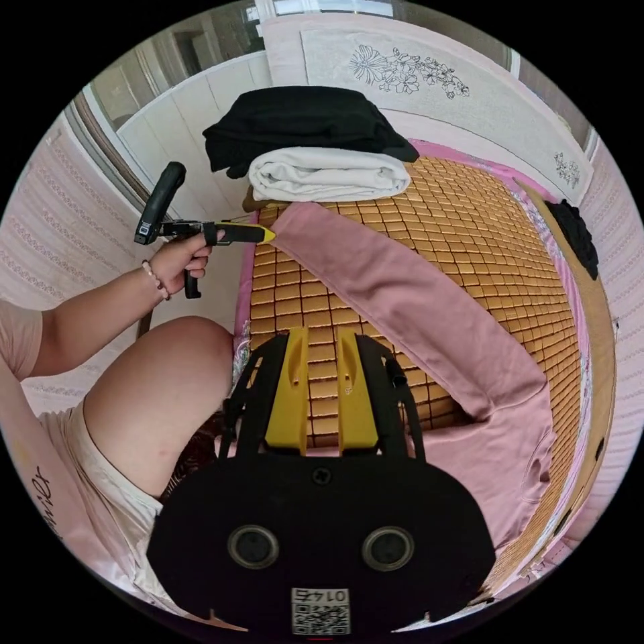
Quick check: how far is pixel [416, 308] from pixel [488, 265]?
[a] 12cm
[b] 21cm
[b] 21cm
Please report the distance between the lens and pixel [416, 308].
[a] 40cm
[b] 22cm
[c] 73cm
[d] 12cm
[b] 22cm
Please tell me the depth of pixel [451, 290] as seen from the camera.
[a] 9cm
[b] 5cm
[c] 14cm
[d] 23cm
[d] 23cm
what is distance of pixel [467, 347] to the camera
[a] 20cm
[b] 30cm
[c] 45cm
[a] 20cm
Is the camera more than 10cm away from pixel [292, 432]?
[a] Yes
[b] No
[b] No
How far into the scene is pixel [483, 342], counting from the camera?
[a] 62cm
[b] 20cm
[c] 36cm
[b] 20cm
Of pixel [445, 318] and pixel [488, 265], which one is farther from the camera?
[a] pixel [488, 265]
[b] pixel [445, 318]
[a] pixel [488, 265]
